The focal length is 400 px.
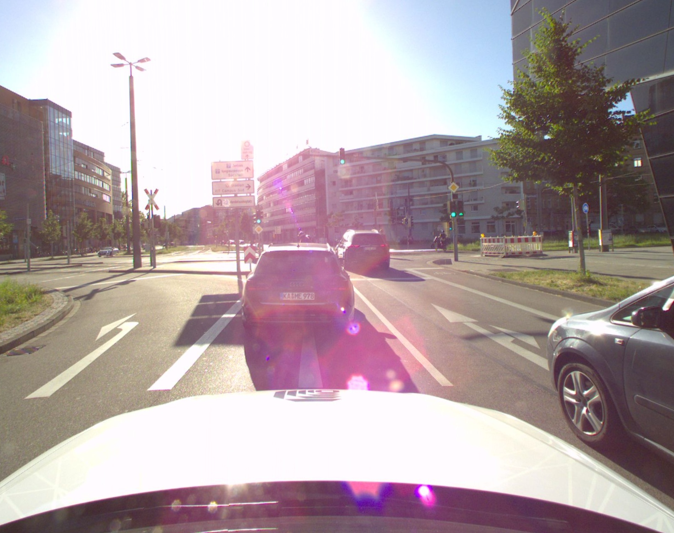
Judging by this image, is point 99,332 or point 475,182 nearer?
point 99,332

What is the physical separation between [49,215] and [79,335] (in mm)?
62389

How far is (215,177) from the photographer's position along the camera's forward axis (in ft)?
59.2

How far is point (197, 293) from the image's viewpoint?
11.5 m

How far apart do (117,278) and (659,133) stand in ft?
70.9

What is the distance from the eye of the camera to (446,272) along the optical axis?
16296 millimetres

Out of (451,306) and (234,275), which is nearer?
(451,306)

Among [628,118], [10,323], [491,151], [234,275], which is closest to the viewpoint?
[10,323]

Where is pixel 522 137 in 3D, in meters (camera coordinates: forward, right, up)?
(11.65, 5.15, 3.62)

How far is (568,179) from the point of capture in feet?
37.3

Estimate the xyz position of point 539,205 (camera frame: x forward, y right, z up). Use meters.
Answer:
(82.10, 38.99, 12.05)

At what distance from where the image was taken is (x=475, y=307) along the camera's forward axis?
8808 mm

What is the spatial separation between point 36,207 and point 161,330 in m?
74.5

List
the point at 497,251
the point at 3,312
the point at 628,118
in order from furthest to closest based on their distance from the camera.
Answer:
the point at 497,251, the point at 628,118, the point at 3,312

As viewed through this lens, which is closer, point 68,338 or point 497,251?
point 68,338

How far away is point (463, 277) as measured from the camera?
1448 cm

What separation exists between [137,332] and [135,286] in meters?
7.95

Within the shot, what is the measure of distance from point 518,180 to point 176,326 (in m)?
10.5

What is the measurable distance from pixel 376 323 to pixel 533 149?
7333 mm

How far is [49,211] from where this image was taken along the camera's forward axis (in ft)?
182

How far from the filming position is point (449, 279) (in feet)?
46.6

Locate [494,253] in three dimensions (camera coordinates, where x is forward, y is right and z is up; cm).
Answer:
(2308, 851, 81)

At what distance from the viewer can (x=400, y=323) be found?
7361 millimetres
